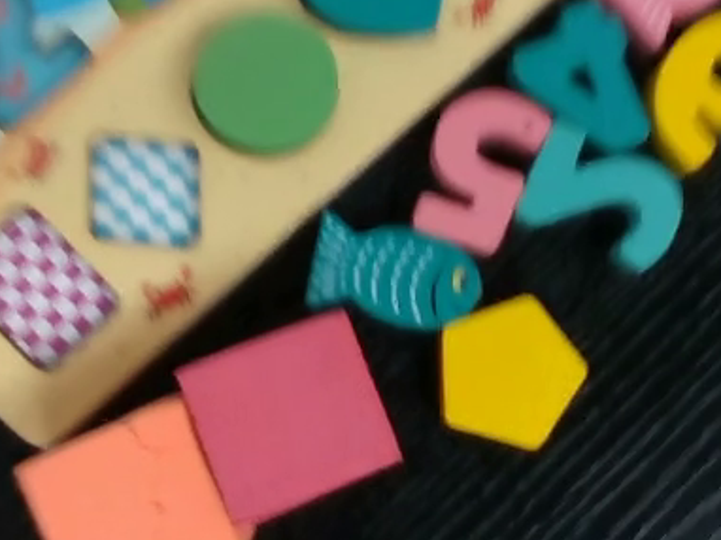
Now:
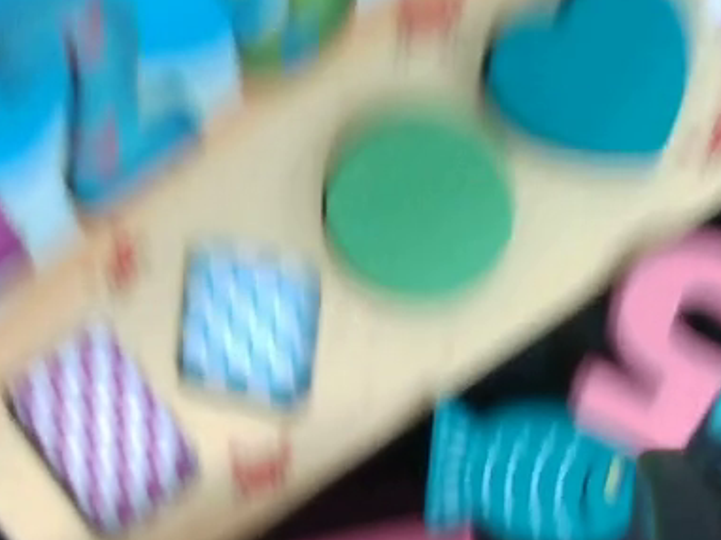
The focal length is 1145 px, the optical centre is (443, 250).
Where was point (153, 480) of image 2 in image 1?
[79, 317]
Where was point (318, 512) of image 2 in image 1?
[227, 325]
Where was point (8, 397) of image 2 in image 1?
out of view
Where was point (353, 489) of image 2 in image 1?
[253, 301]
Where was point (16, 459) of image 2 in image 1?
out of view
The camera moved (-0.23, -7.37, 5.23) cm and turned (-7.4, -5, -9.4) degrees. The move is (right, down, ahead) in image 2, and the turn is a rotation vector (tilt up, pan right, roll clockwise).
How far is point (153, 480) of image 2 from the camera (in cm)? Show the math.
Match in image 1: (79, 317)
Lens distortion: small
Without the rotation = (79, 317) rotated by (7.4, 5, 9.4) degrees = (191, 118)
Parallax in y = 118 - 480 = -362 px
Pixels from centre = 118 - 250 = -132 px
Depth = (focal length · move down - pixels from centre · move ahead) / parallax = (1145 · (-7.37) - (-132) · 5.23) / (-362) = (-8438.65 - (-690.36)) / (-362) = -7748.29 / (-362) = 21.4 cm
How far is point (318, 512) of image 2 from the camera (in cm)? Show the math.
Match in image 1: (227, 325)
Lens distortion: small
Without the rotation = (227, 325) rotated by (7.4, 5, 9.4) degrees = (331, 150)
Parallax in y = 150 - 512 = -362 px
Pixels from centre = 150 - 250 = -100 px
Depth = (focal length · move down - pixels from centre · move ahead) / parallax = (1145 · (-7.37) - (-100) · 5.23) / (-362) = (-8438.65 - (-523)) / (-362) = -7915.65 / (-362) = 21.9 cm
